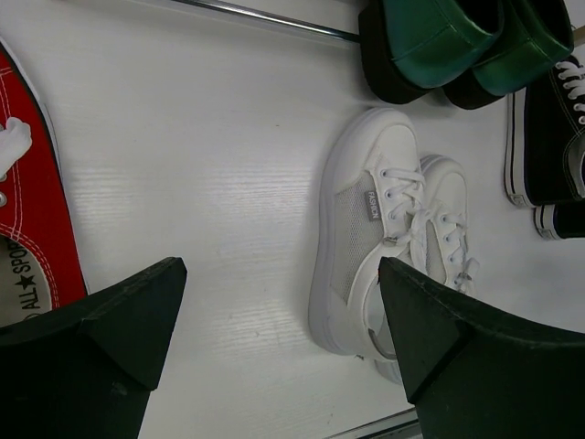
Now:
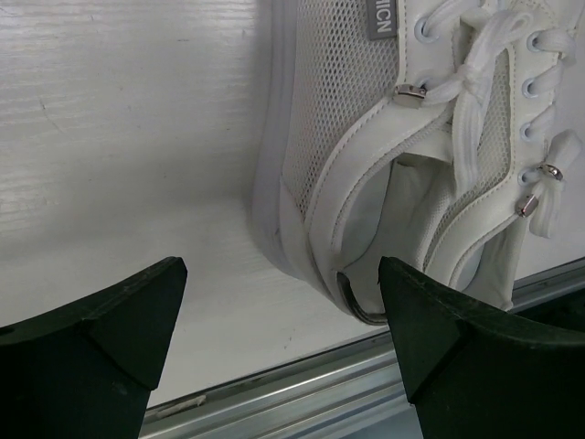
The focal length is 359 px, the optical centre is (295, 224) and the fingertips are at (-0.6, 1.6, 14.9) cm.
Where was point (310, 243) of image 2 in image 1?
[351, 316]
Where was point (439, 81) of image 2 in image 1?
[401, 235]
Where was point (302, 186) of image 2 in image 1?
[343, 287]
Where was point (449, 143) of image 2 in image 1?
[411, 263]
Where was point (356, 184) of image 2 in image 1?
[372, 282]
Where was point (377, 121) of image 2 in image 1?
[378, 253]
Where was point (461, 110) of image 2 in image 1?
[413, 246]
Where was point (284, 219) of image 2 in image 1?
[334, 308]
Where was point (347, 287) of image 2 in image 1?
[373, 341]
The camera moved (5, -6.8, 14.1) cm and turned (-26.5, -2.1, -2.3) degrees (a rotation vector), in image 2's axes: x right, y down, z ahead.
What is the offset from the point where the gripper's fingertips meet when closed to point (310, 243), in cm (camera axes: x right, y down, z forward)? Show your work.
Match in image 1: (351, 316)
Lens distortion: small
Without the rotation = (351, 316) rotated by (26.5, 2.1, 2.3) degrees = (364, 149)
Parallax in y = 149 - 243 = -94 px
Pixels from centre = 149 - 224 = -75 px
Depth = (focal length * move down - pixels from centre * move ahead) / parallax = (359 * (-6.8) - (-75) * 14.1) / (-94) = (-2441.2 - (-1057.5)) / (-94) = -1383.7 / (-94) = 14.7 cm
Right of the camera = (x - centre x) * depth / focal length = (310 - 295) * 14.7 / 359 = 0.6 cm
Down from the camera = (y - centre y) * depth / focal length = (243 - 224) * 14.7 / 359 = 0.8 cm
From the fingertips = (right, down, depth) - fingertips = (0.6, 0.8, 14.7) - (-0.6, 1.6, 14.9) = (1.2, -0.8, -0.2) cm
Would closing now pinch that exact spot? maybe
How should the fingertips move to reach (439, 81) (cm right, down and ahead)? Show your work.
Match in image 1: (401, 235)
Lens distortion: small, but the parallax is too slight for a reliable depth
Estimated depth ~ 13.0 cm
Right of the camera = (x - centre x) * depth / focal length = (439 - 295) * 13.0 / 359 = 5.2 cm
Down from the camera = (y - centre y) * depth / focal length = (81 - 224) * 13.0 / 359 = -5.2 cm
From the fingertips = (right, down, depth) - fingertips = (5.2, -5.2, 13.0) - (-0.6, 1.6, 14.9) = (5.8, -6.8, -1.9) cm
Would closing now pinch that exact spot? no
